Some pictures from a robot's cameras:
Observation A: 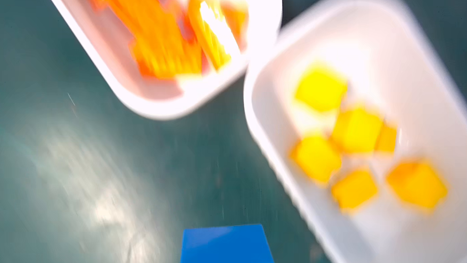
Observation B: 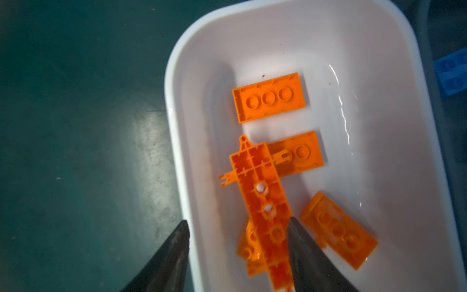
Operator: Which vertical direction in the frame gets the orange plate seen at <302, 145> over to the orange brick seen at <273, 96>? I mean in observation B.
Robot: Up.
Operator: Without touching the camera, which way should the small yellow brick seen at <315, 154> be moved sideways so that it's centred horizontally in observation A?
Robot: Left.
